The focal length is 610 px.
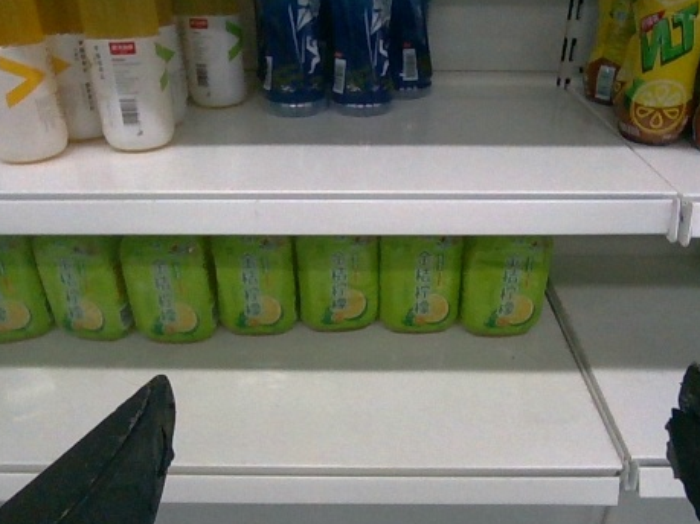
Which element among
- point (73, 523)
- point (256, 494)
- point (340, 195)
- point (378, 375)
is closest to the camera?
point (73, 523)

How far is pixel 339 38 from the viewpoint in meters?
0.64

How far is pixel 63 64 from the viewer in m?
0.56

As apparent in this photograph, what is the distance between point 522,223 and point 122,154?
0.36 metres

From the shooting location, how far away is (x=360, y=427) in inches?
24.95

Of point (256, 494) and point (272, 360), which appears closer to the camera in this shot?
point (256, 494)

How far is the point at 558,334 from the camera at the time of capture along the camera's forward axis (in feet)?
2.47

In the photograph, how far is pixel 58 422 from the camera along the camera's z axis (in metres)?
0.65

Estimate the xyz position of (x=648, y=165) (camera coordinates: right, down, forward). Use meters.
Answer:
(0.271, -0.088, 0.544)

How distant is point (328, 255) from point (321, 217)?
8.05 inches

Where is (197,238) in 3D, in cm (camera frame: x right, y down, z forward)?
(-16.7, -2.6, 67.5)

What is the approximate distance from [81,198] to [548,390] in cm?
51.0

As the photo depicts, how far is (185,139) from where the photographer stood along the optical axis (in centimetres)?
60.7

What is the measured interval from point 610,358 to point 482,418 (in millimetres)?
184

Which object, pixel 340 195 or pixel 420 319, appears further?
pixel 420 319

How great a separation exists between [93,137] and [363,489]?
17.01 inches

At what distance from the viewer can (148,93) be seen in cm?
54.7

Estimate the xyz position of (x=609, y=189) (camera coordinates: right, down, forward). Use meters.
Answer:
(0.212, -0.060, 0.494)

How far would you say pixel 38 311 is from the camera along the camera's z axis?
73.7 centimetres

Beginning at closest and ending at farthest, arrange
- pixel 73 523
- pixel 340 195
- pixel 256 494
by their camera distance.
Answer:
pixel 73 523
pixel 340 195
pixel 256 494

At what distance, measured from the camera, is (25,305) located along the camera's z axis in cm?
72.5

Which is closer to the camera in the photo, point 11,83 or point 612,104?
point 11,83
